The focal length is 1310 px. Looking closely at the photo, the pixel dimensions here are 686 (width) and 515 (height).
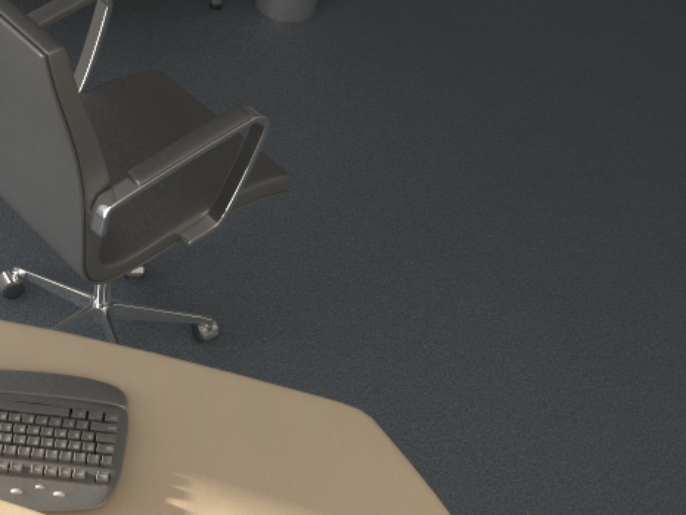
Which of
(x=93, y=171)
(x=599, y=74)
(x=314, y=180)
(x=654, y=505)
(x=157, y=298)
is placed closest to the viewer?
(x=93, y=171)

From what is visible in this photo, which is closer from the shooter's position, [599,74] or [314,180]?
[314,180]

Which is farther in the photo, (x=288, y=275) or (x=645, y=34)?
(x=645, y=34)

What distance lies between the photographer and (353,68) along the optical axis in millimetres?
4207

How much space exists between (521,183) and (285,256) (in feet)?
2.68

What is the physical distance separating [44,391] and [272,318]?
1335mm

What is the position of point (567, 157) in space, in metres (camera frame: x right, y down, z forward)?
(0.67, -0.30, 4.01)

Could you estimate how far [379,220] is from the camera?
3.63 metres

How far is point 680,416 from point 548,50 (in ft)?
5.40

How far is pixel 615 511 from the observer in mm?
2978

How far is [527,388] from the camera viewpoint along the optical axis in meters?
3.23

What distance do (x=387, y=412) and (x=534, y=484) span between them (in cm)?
37

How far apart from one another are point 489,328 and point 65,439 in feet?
5.48

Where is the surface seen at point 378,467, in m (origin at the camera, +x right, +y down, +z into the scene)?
(0.05, 0.32, 1.99)

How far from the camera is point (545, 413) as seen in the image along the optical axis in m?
3.17

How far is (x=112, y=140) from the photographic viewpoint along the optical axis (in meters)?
2.83

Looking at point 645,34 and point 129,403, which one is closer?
point 129,403

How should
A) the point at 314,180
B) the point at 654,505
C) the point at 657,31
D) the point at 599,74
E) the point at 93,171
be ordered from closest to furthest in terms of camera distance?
1. the point at 93,171
2. the point at 654,505
3. the point at 314,180
4. the point at 599,74
5. the point at 657,31

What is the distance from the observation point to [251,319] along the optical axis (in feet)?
10.7

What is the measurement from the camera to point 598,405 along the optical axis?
3225 millimetres

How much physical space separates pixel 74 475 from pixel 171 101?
4.27ft

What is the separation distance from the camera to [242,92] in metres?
4.01

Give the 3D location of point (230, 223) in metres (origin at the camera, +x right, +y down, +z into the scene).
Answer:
(-0.30, -0.09, 3.52)
